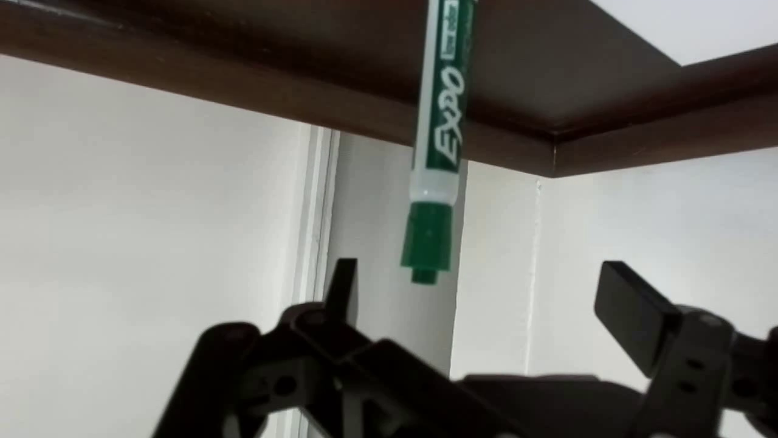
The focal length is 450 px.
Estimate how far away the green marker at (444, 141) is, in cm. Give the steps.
Real span ≈ 1.6 cm
Opposite edges: (416, 139), (462, 143)
Span in the image = √((462 - 416)² + (143 - 139)²) = 46 px
Depth = focal length × real span / span in the image = 450 × 1.6 / 46 = 15.7 cm
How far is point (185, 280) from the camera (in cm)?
115.3
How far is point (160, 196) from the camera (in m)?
1.156
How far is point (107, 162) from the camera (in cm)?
111.1
